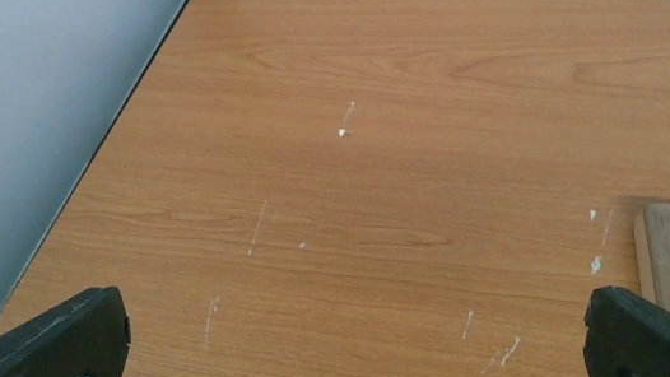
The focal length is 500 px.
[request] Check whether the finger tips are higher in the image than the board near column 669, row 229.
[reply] No.
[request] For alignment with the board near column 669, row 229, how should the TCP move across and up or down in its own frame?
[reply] It's 20.3 cm to the right and 11.5 cm down.
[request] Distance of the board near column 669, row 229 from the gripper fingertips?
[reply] It measures 30.3 cm.
